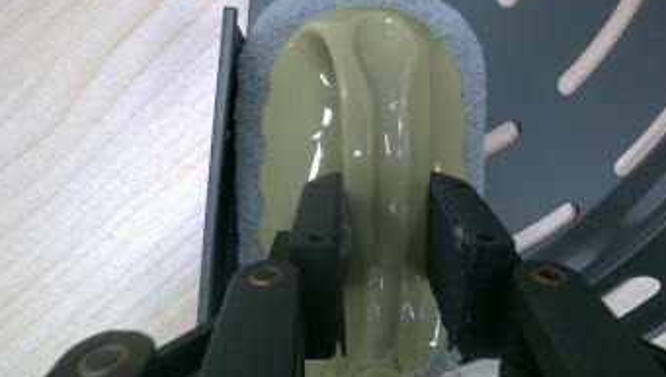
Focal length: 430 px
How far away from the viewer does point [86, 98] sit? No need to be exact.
about 15 cm
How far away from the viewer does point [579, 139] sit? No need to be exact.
about 16 cm
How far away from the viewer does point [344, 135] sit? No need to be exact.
about 9 cm
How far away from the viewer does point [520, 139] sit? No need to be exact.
about 16 cm
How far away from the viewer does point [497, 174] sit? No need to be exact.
about 16 cm
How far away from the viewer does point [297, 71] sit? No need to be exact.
about 10 cm
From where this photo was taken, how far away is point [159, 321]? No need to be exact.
about 16 cm
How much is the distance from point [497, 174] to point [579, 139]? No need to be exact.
about 4 cm
